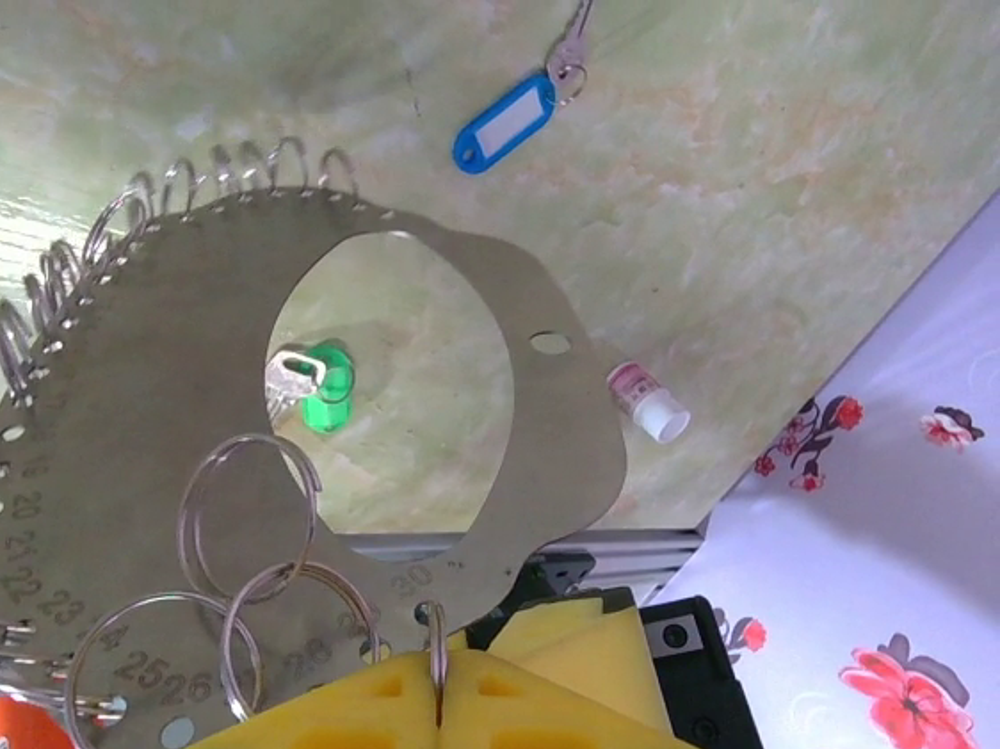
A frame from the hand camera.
hey, quick one: if someone slid the small white-capped tube over to the blue key at pixel (502, 121), would it be getting closer to the camera or farther from it? -> Closer.
Quick one: in the image, is the green key at pixel (330, 385) right of the blue key at pixel (502, 121) or left of it? -> Left.
From the small white-capped tube, which vertical direction in the image leads to the blue key at pixel (502, 121)? Say up or down. -> Up.
With the gripper camera view in mind, would the small white-capped tube be narrower than 0.053 metres? -> Yes.
The small white-capped tube stays where it is. Does the green key at pixel (330, 385) need to be moved left or right to reach it? -> Right.
Picture-wise, does getting the green key at pixel (330, 385) to the blue key at pixel (502, 121) require moving it down or up? -> Up.
